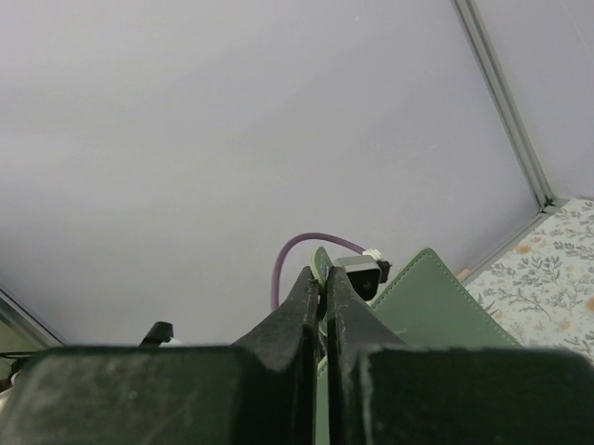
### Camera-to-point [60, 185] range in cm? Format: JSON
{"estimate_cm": 70.5}

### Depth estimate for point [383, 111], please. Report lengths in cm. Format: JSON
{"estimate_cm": 81.5}

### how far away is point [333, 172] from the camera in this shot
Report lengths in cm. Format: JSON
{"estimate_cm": 81.7}

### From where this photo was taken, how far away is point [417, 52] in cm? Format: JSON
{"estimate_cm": 80.5}

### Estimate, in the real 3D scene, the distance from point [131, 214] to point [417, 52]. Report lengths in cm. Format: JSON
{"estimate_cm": 64.0}

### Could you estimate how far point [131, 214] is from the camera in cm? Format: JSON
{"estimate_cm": 74.2}

